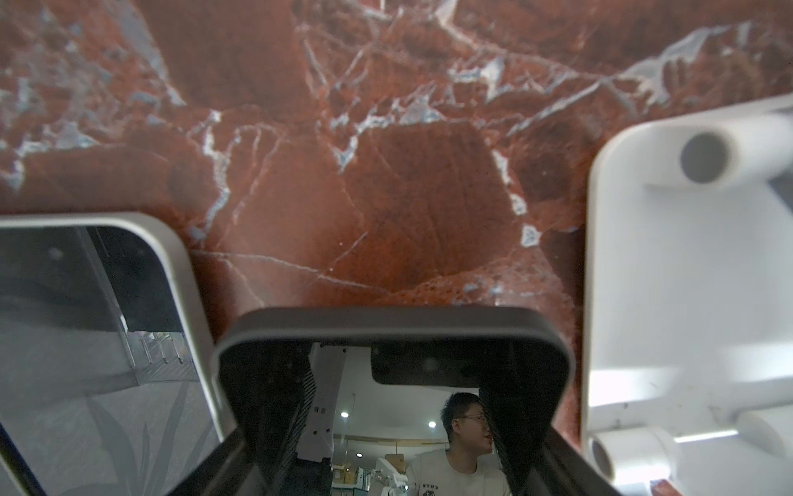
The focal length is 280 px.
Prompt: On which side should I place a label so it stays clear of the empty white stand at [686, 278], right or left?
a: right
b: left
Response: b

Prompt: Is nudging the silver-edged phone at [86, 323] to the right in the camera frame the way to close the gap between it and the gripper?
a: no
b: yes
Response: b

Prompt: If you were aiming the camera, would you swing it left or right to put the empty white stand at [686, 278] dead centre?
a: left
b: right
Response: b

